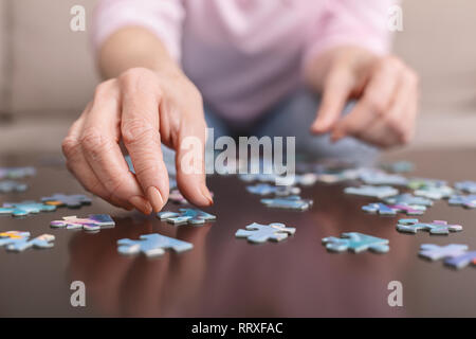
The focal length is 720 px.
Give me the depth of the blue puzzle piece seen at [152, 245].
252 millimetres.

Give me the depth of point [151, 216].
287 millimetres.

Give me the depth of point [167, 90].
307 millimetres.

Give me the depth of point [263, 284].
232 millimetres.

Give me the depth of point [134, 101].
294 millimetres.

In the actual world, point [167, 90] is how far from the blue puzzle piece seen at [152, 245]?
81 millimetres.

